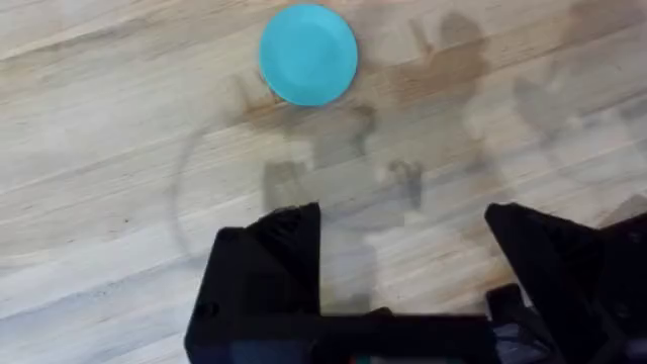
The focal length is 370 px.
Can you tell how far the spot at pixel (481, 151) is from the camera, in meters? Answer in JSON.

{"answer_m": 0.470}

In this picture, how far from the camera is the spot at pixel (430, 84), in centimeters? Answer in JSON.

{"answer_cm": 45.4}

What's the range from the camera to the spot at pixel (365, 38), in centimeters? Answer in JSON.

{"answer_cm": 44.1}

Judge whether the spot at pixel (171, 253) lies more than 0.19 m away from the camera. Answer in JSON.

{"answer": true}

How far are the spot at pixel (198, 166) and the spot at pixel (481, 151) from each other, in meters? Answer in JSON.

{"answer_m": 0.353}

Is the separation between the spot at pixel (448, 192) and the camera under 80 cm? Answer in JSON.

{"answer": true}

